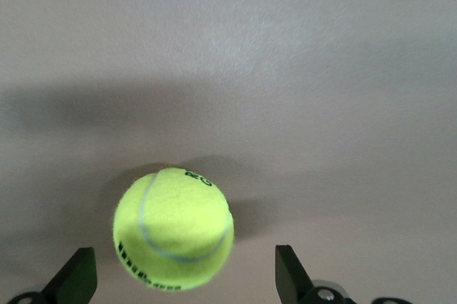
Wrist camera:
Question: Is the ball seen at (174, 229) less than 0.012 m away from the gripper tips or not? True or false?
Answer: False.

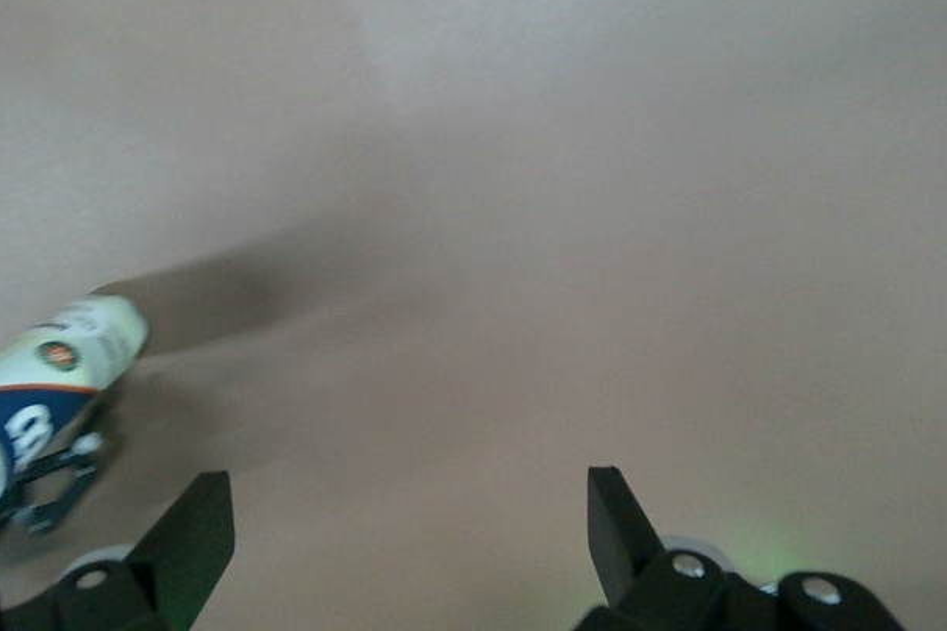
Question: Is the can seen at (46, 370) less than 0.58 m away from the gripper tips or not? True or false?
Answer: True.

